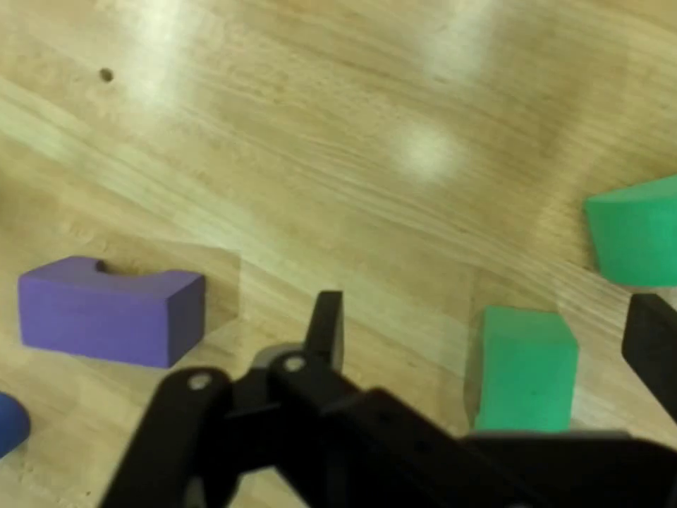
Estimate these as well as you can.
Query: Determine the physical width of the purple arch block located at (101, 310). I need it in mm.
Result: 40 mm.
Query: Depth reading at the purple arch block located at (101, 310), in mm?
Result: 237 mm.
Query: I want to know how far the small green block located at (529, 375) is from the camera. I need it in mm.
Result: 220 mm.
